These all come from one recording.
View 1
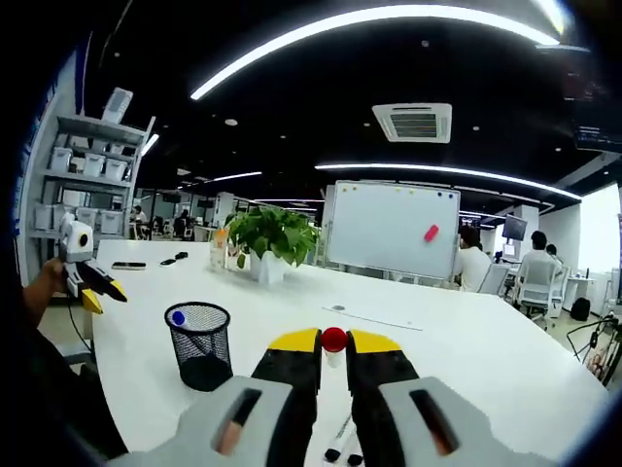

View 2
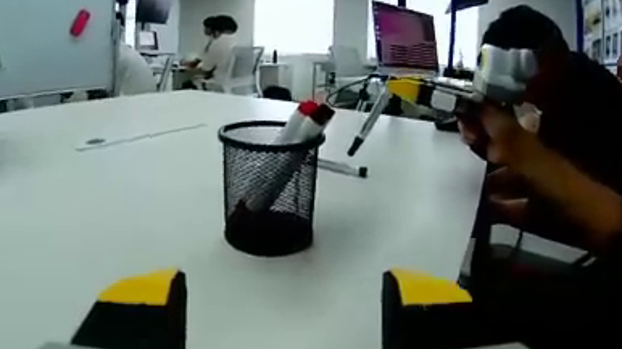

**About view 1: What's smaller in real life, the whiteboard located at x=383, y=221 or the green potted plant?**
The green potted plant.

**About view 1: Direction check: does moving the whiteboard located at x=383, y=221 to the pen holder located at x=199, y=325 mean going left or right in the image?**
Left.

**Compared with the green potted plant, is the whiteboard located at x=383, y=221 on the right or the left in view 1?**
Right.

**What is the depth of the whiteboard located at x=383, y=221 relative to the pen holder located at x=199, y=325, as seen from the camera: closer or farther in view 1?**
Farther.

